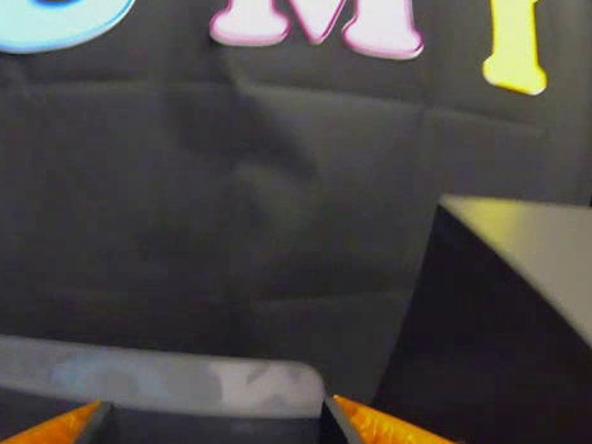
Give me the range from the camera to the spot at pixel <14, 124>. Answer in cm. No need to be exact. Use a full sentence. The z-distance from the camera to the spot at pixel <14, 124> is 51 cm.
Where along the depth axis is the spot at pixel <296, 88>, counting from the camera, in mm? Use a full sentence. The spot at pixel <296, 88> lies at roughly 604 mm from the camera.
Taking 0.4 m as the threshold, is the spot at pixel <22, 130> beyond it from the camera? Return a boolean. True
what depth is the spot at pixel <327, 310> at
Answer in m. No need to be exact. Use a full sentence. The camera sees the spot at pixel <327, 310> at a depth of 0.75 m.
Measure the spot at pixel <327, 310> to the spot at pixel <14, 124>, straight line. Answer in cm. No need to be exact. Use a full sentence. The spot at pixel <327, 310> and the spot at pixel <14, 124> sit about 64 cm from each other.
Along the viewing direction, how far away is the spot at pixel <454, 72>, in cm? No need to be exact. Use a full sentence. From where the picture was taken, the spot at pixel <454, 72> is about 66 cm away.
